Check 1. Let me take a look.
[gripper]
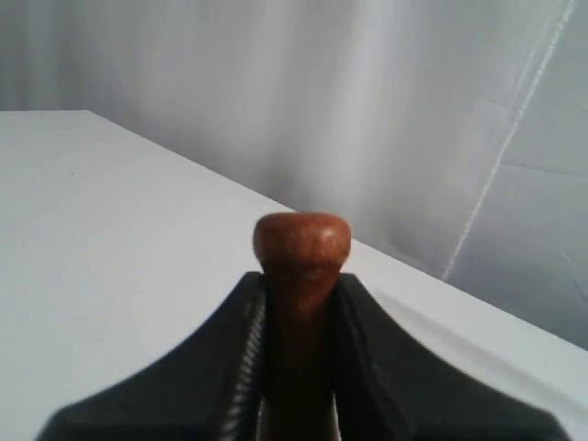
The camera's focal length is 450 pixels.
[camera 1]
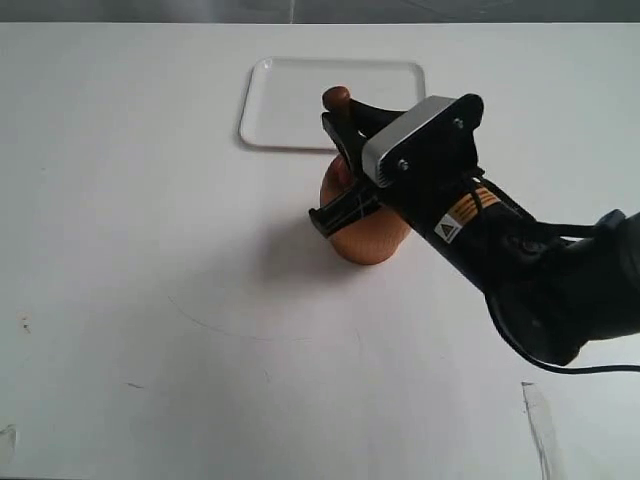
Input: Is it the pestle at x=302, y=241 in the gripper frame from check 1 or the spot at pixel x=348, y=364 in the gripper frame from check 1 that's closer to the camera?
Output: spot at pixel x=348, y=364 in the gripper frame from check 1
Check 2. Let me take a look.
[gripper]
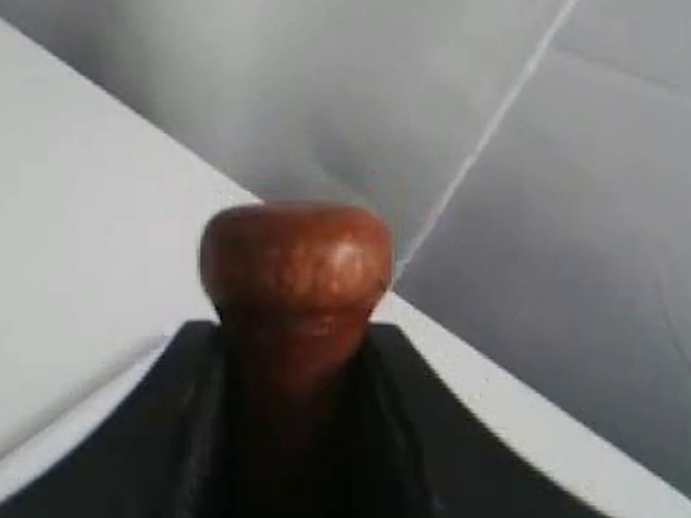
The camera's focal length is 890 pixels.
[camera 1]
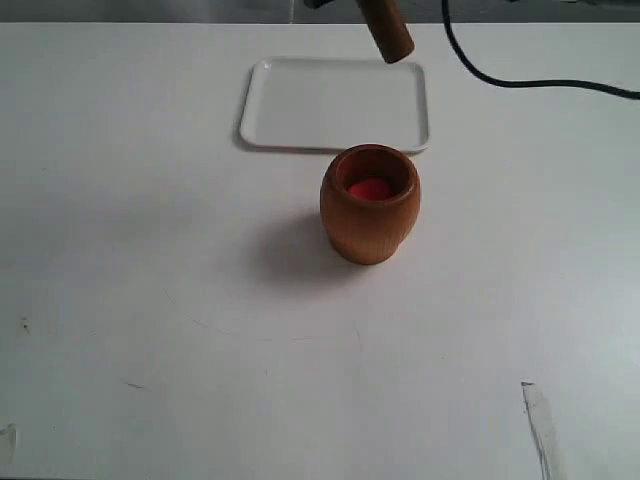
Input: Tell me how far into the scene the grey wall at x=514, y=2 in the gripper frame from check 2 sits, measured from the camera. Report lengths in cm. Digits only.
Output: 50.6
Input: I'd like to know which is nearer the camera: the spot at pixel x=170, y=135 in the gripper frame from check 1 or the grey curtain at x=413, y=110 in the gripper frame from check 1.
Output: grey curtain at x=413, y=110 in the gripper frame from check 1
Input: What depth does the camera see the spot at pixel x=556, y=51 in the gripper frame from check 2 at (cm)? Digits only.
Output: 51.1
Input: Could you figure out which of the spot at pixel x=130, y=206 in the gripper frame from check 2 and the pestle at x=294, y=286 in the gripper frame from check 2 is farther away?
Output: spot at pixel x=130, y=206 in the gripper frame from check 2
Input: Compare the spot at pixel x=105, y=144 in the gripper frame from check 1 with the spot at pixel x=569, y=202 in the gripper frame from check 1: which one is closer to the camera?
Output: spot at pixel x=569, y=202 in the gripper frame from check 1
